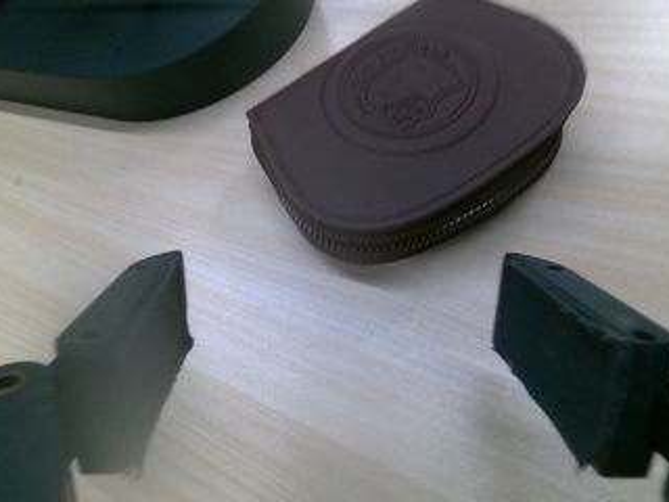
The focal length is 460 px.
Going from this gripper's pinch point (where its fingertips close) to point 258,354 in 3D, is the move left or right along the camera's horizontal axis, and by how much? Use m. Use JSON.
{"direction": "left", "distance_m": 0.026}

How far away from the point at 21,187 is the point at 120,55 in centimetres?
9.9

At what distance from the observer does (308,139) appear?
0.522 ft

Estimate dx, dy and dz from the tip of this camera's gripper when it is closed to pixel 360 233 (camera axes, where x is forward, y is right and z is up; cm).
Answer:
(2.9, 0.8, 1.2)

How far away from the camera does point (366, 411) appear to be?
0.452ft

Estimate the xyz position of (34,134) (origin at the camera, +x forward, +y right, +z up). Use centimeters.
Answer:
(24.5, -17.1, 6.6)

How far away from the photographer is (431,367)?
140mm

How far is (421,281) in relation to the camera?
0.507ft

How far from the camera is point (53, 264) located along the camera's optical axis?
0.19m

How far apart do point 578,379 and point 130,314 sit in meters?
0.07

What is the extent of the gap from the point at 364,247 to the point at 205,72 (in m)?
0.12

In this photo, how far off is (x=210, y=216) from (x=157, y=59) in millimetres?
123

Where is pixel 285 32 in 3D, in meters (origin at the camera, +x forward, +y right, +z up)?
(0.223, -0.025, 0.108)

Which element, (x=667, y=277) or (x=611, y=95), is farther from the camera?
(x=611, y=95)

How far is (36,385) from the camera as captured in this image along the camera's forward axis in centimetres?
5.9

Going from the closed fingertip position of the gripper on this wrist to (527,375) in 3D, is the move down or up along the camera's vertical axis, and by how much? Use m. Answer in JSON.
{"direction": "down", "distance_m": 0.018}

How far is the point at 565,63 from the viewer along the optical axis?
0.496 feet

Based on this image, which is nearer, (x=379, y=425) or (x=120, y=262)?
(x=379, y=425)

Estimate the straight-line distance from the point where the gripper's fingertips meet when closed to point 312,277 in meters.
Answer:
0.05

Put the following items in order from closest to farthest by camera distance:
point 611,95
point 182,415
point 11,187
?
1. point 182,415
2. point 611,95
3. point 11,187

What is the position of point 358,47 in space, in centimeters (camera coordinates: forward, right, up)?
(17.5, 0.9, 7.8)

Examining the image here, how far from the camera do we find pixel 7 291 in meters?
0.19

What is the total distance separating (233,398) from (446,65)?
135 mm

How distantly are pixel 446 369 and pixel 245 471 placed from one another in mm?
68

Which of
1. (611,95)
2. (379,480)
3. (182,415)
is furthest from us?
(611,95)

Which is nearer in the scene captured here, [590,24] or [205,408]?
[205,408]

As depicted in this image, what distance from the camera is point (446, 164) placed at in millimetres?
144
